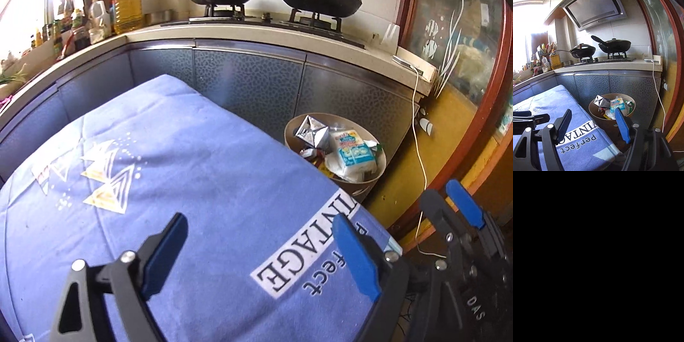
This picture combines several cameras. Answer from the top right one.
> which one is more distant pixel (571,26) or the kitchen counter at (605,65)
Pixel (571,26) is the farther one.
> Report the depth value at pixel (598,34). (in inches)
Roughly 40.1in.
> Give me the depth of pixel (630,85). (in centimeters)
Looks like 52.1cm.
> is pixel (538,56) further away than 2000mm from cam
nope
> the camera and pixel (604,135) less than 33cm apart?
yep
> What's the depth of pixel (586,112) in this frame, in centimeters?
Close to 26.9cm.
